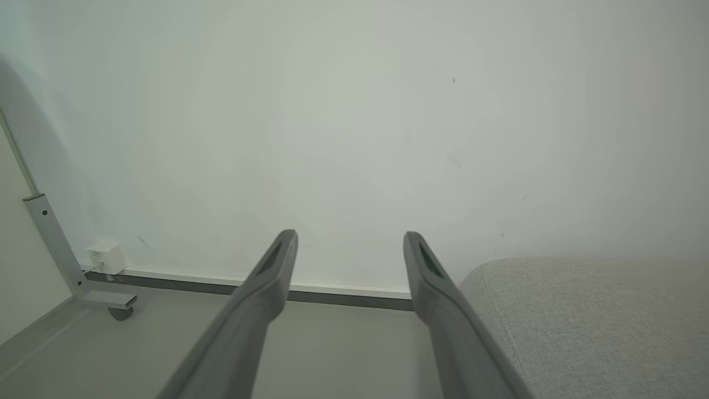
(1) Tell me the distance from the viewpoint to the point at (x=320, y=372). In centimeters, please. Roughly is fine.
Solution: 61 cm or so.
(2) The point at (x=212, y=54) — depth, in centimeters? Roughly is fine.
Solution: 56 cm from the camera.
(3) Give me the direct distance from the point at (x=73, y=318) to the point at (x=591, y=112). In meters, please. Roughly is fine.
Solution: I'd say 1.39 m.
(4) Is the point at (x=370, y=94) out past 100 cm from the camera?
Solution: Nope.
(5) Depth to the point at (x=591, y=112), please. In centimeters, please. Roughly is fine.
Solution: 50 cm, roughly.
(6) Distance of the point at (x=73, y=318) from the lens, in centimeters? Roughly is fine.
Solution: Depth: 75 cm.
